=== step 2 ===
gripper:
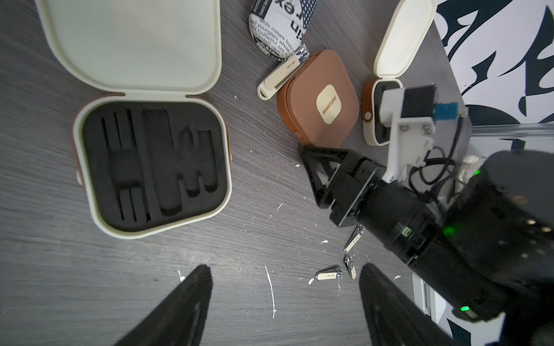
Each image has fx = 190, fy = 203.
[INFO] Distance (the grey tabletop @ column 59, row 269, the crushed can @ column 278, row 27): 0.271 metres.
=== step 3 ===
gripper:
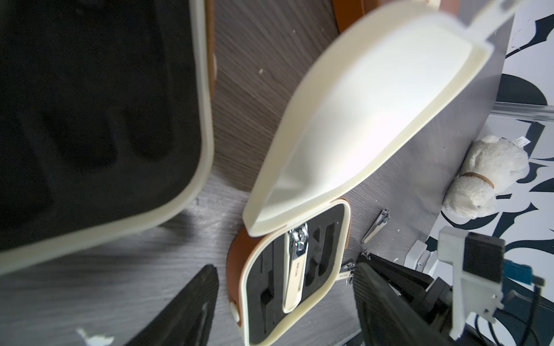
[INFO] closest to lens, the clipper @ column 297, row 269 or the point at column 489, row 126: The clipper @ column 297, row 269.
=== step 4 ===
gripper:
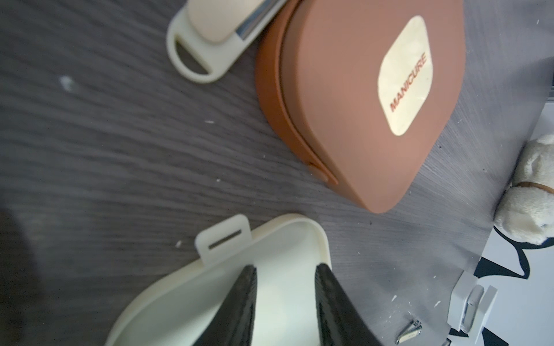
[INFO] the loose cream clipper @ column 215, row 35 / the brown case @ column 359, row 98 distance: 0.052 metres.
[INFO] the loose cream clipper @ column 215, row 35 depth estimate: 0.058 metres.
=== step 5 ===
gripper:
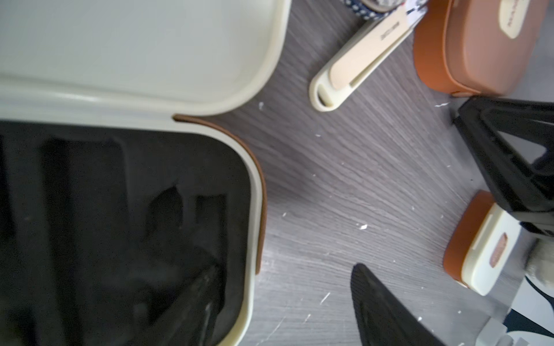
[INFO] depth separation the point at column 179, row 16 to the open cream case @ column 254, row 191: 0.023 metres.
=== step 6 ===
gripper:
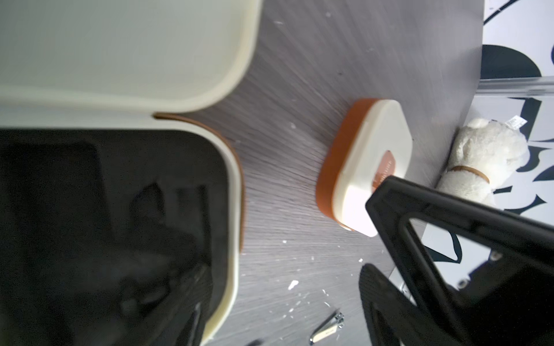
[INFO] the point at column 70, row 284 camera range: 0.072 metres.
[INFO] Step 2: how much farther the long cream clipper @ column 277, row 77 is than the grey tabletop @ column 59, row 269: 0.076 metres.
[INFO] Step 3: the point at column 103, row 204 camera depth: 0.063 metres.
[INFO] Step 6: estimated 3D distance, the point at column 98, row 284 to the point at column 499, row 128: 0.684 metres.
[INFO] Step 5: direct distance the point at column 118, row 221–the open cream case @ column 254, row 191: 0.053 metres.
